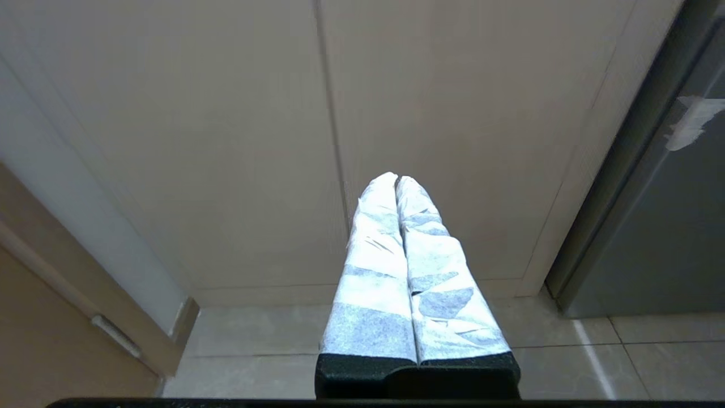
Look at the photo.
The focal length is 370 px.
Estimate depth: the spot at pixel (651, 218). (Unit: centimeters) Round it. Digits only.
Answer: 72
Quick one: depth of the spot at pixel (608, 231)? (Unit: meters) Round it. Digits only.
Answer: 0.76
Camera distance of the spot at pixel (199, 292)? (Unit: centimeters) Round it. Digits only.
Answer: 103
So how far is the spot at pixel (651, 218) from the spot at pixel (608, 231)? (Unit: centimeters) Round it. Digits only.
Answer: 8
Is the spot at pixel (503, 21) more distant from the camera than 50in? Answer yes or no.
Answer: no
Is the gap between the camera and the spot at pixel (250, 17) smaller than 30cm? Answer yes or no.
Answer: no
